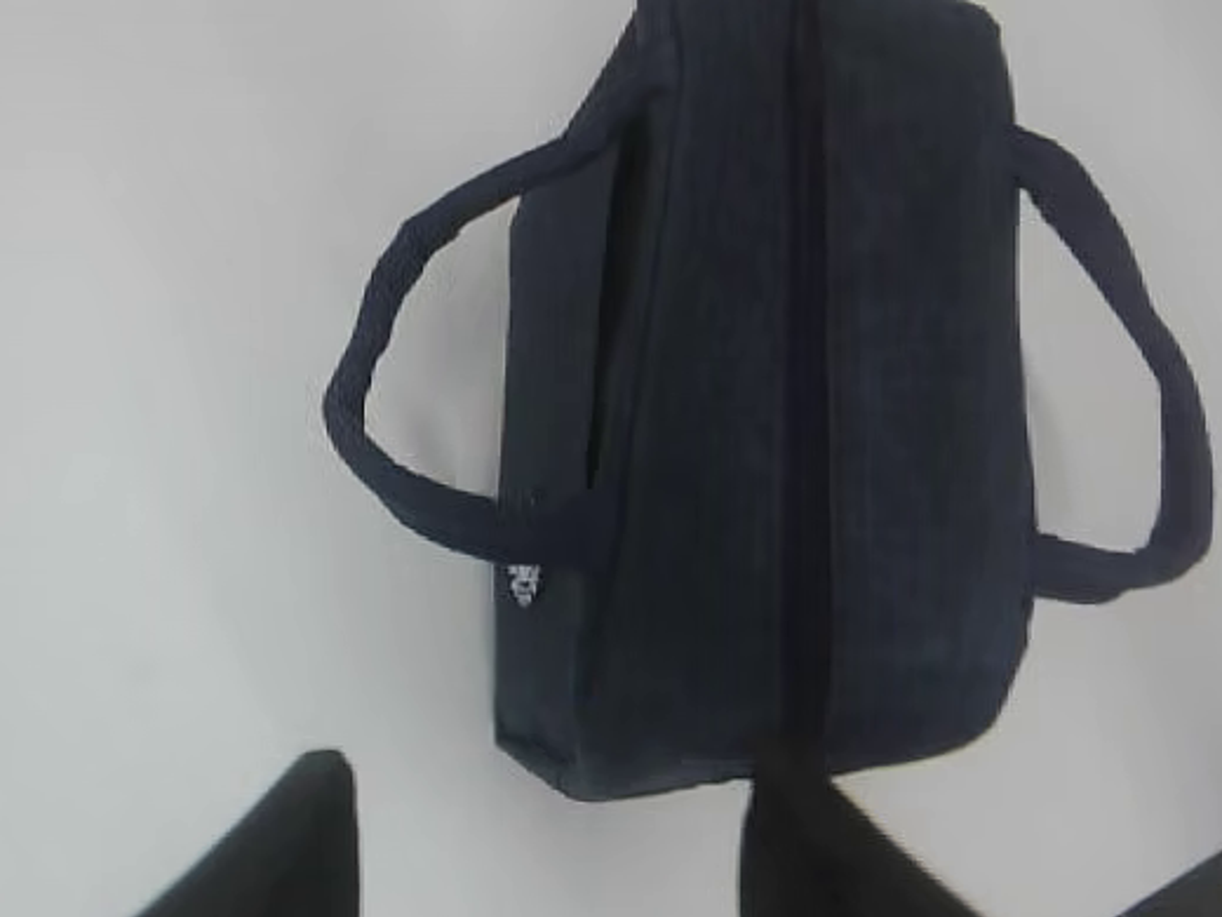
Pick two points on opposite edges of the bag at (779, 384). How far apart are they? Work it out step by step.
True size: about 21.3 cm
Endpoints: (476, 554), (1104, 203)
Apparent size = sqrt((1104 - 476)^2 + (554 - 203)^2) = 719 px
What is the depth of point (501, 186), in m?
0.340
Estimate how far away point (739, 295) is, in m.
0.288
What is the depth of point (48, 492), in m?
0.451
